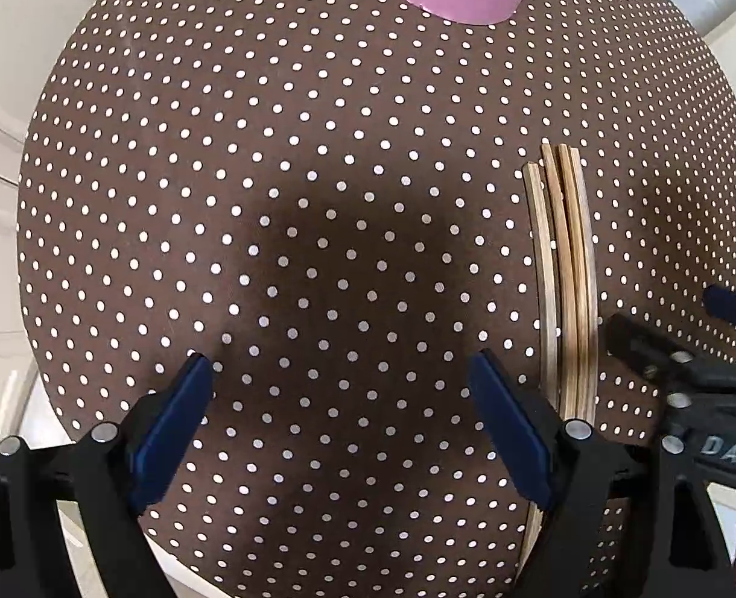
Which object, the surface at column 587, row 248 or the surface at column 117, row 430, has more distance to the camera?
the surface at column 587, row 248
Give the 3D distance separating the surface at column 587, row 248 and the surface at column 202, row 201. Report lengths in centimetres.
16.1 cm
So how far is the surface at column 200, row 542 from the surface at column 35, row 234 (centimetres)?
16.0 cm
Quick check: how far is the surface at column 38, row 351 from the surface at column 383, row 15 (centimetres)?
22.9 cm
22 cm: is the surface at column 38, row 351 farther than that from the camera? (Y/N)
N
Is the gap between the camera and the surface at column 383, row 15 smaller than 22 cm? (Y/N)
Y
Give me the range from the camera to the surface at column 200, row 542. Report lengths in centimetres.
12.7 cm
